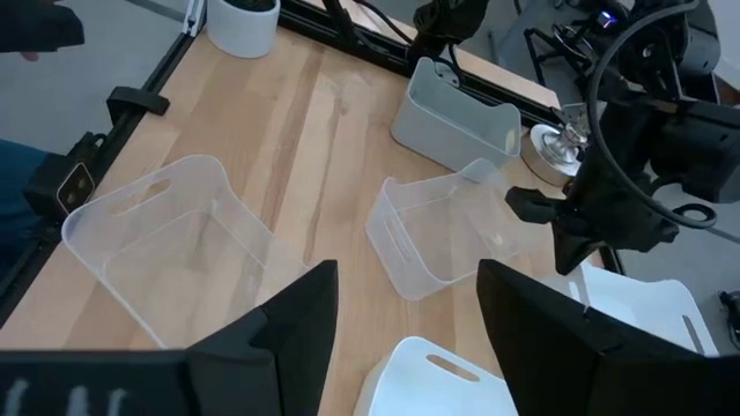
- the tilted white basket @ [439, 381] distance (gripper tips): 31 centimetres.
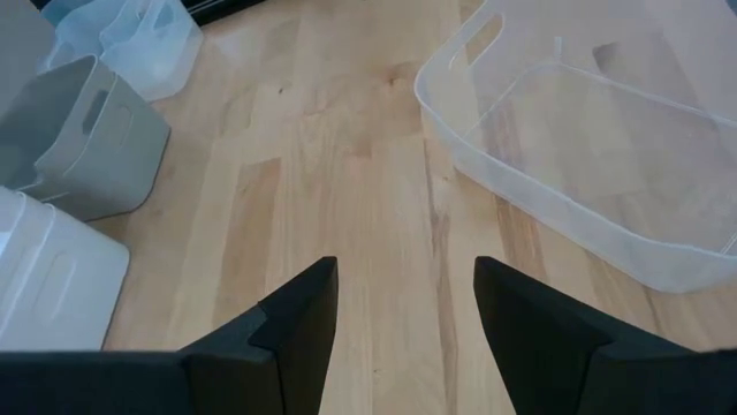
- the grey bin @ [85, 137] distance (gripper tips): 38 centimetres.
